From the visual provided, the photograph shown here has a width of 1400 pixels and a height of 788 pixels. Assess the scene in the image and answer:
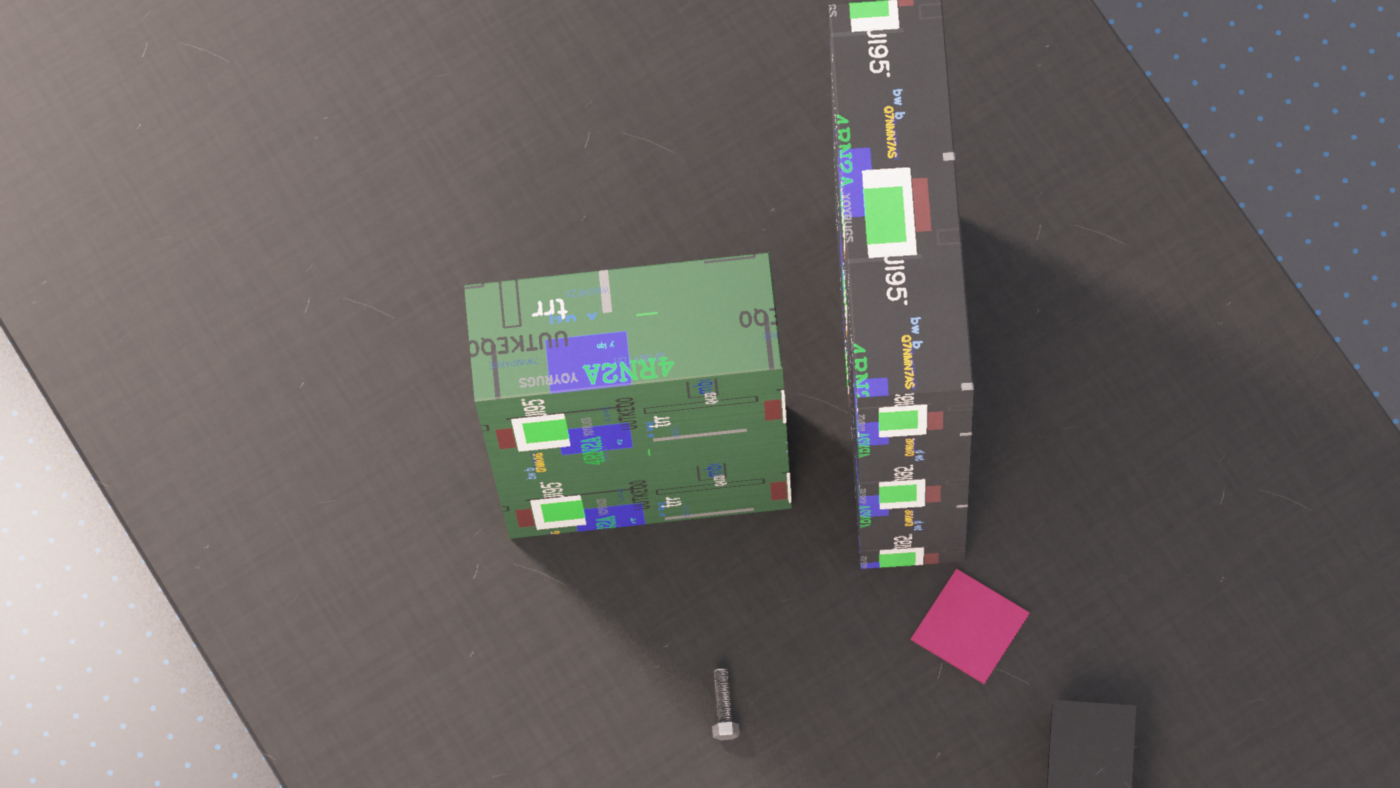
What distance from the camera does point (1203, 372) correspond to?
2.673 metres

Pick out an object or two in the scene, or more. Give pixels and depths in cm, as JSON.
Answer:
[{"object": "tile", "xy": [970, 626], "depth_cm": 262.8}, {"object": "bolt", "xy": [723, 708], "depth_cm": 261.2}]

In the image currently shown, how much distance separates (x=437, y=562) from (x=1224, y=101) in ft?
3.213

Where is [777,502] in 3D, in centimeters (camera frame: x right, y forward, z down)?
(4.2, 264.2, 5.9)

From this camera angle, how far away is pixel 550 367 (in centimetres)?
243.6

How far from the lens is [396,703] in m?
2.629

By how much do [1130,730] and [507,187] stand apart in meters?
0.470

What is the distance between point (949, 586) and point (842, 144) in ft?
1.080

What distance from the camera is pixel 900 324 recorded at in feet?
7.797

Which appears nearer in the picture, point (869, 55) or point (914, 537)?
point (869, 55)

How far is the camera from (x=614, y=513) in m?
2.632

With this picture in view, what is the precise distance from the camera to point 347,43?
2.754 metres

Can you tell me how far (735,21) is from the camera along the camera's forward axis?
9.022 feet

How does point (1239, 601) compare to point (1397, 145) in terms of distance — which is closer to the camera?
point (1239, 601)

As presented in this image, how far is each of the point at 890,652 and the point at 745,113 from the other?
1.067ft

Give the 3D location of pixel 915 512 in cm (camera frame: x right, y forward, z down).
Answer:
(11.3, 255.1, 6.2)

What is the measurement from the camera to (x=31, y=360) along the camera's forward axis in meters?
2.700

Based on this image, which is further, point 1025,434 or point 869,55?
point 1025,434
